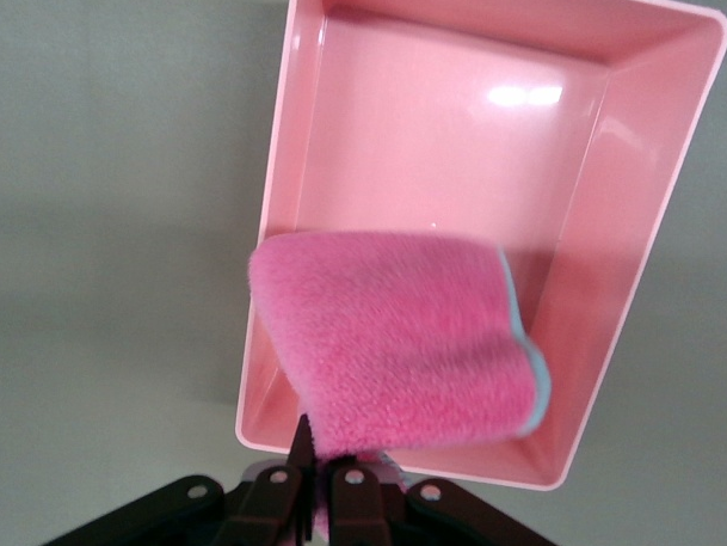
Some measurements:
I'd like to know the distance between the spot at pixel (571, 394) and the spot at pixel (109, 84). (in cm) Digits only.
41.6
Depth of the cloth at (406, 344) from the viewer? (in cm) Digits only.
14.5
Quick sanity check: the spot at pixel (211, 123) more than 10 centimeters out from the camera? True or false?
True.
